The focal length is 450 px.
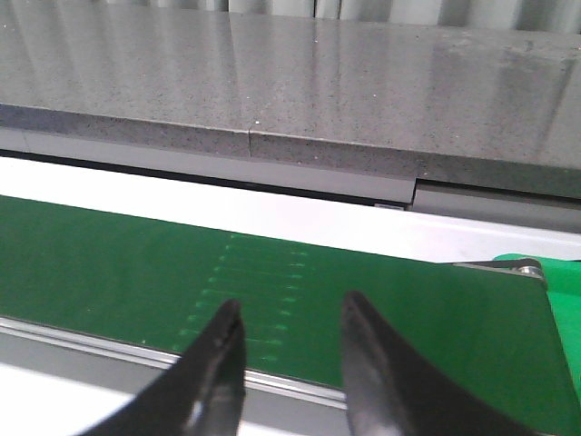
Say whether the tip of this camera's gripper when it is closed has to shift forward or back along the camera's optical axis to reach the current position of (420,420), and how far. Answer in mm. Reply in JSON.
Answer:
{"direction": "back", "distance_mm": 54}

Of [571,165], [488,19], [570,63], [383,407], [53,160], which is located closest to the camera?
[383,407]

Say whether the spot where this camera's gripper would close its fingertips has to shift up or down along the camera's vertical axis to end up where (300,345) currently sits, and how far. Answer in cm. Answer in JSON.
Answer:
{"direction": "down", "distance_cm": 7.5}

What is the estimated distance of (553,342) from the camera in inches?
13.82

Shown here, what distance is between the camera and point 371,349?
8.5 cm

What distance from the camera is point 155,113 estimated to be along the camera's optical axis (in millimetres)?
632

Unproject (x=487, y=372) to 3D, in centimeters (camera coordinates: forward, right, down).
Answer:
(33.0, 14.6, 12.1)

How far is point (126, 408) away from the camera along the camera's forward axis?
0.226 ft

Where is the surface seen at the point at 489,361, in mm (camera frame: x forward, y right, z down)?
(338, 151, 115)

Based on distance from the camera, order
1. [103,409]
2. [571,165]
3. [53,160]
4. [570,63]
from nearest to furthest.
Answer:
[103,409] → [571,165] → [53,160] → [570,63]

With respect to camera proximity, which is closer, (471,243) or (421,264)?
(421,264)

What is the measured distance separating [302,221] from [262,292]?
210 millimetres

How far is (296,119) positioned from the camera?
2.035 feet

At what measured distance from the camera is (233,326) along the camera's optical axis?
3.75 inches

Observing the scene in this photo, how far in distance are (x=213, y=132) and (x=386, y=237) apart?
265 millimetres

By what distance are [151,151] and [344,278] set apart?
38.0cm

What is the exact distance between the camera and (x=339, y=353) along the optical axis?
1.121 ft

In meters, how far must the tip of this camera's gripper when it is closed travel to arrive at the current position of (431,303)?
0.296

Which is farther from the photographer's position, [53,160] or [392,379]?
[53,160]

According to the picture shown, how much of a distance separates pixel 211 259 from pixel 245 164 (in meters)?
0.232

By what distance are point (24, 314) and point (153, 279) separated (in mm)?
104

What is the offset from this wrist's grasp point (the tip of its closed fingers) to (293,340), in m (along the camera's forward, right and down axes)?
(0.235, 0.002, 0.072)

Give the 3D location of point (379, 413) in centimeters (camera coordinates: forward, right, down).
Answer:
(7.5, 1.5, 3.4)

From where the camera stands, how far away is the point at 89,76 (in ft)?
2.410

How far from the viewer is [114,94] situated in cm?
67.9

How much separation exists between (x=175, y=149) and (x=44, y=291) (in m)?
0.292

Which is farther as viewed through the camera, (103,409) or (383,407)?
(103,409)
